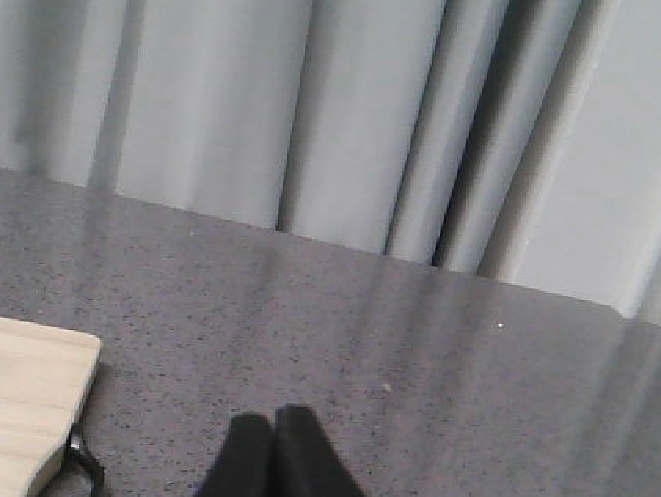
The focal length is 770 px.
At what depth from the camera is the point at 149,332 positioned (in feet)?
1.581

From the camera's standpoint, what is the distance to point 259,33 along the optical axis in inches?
27.05

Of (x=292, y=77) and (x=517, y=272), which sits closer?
(x=292, y=77)

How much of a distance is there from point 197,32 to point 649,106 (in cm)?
42.3

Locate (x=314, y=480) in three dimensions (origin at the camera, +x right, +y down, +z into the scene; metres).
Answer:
(-0.002, 0.027, 0.091)

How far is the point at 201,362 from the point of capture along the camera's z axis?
1.519 ft

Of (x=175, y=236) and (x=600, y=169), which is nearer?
(x=175, y=236)

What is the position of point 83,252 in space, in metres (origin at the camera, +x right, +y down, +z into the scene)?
(-0.187, 0.003, 0.573)

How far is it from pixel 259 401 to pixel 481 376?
0.614 ft

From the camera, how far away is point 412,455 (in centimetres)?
43.0

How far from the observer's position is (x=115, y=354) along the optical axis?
443 millimetres

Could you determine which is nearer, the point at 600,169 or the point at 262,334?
the point at 262,334

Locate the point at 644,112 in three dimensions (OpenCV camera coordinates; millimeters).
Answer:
(290, -126, 742)

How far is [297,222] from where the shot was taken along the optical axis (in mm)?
761

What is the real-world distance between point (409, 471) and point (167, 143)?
1.424 ft

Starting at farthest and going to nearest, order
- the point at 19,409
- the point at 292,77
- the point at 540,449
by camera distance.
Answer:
the point at 292,77, the point at 540,449, the point at 19,409

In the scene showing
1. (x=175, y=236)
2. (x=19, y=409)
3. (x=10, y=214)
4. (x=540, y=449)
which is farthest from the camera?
(x=175, y=236)

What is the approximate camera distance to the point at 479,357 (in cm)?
58.7

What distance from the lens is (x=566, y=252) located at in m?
0.780

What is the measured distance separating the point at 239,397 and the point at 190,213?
12.91 inches

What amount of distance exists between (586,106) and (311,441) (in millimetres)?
696

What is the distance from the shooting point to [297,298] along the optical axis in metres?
0.602

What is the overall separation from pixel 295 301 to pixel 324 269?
88mm
